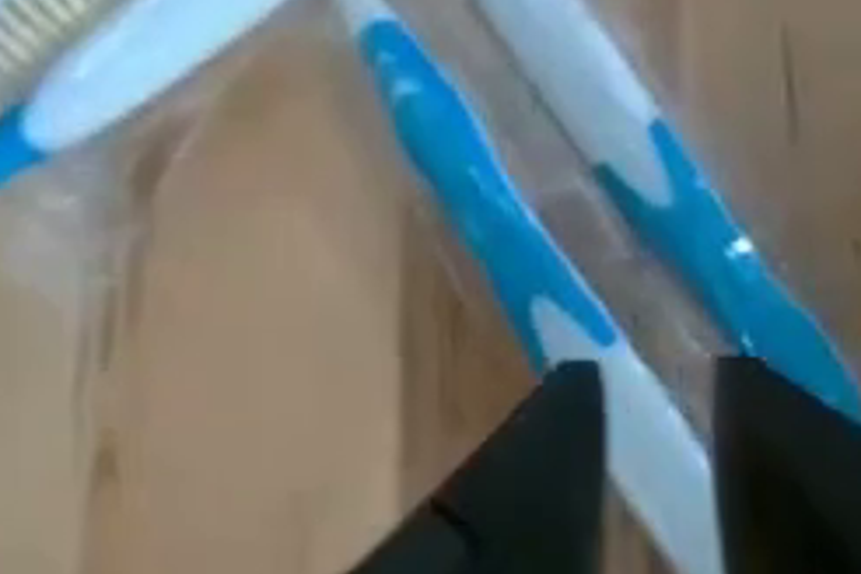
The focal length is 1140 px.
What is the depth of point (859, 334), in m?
0.171
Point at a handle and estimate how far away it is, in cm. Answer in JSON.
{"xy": [586, 78], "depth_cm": 17.0}
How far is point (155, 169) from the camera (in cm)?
17.7
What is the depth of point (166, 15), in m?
0.158
